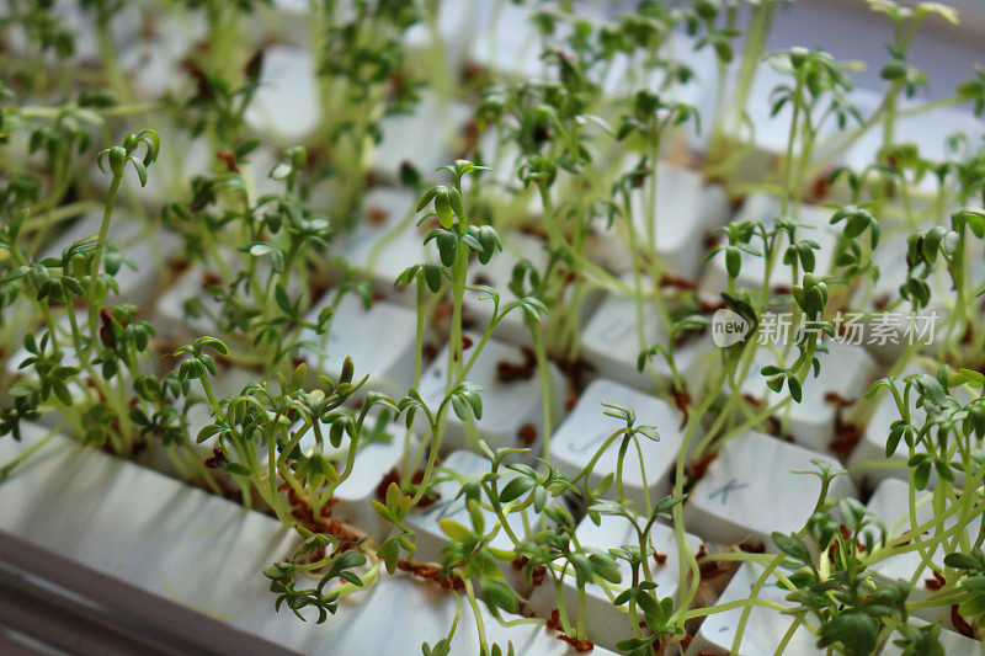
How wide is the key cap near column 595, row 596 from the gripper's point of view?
approx. 2 cm
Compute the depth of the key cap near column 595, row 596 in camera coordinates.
approx. 17 cm
